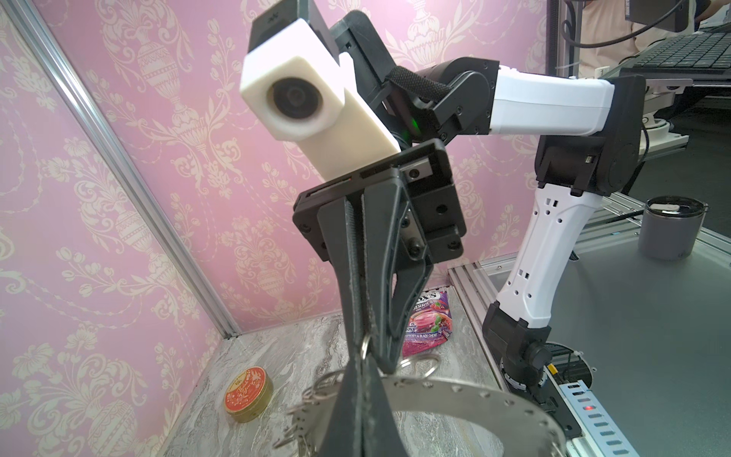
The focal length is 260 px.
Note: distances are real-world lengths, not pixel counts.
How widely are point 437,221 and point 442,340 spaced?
19.04 inches

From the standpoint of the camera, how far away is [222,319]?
2.676 feet

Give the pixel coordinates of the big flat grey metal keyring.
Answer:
(455, 395)

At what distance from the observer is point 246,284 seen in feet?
2.59

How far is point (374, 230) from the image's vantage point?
12.4 centimetres

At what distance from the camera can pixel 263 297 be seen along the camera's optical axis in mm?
809

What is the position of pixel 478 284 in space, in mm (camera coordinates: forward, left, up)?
(678, -305, -149)

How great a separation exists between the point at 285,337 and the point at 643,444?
28.06 inches

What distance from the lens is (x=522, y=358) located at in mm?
389

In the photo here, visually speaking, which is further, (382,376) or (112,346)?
(112,346)

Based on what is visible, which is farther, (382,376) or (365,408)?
(382,376)

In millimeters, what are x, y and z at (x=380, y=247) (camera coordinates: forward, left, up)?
(119, -8, -10)

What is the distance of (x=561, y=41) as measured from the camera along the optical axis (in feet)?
1.62

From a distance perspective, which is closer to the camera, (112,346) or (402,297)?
(402,297)

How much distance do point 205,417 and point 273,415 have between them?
0.18 metres

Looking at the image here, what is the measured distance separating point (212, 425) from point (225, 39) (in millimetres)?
778

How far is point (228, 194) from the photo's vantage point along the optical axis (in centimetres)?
66.9

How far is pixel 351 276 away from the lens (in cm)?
11.8
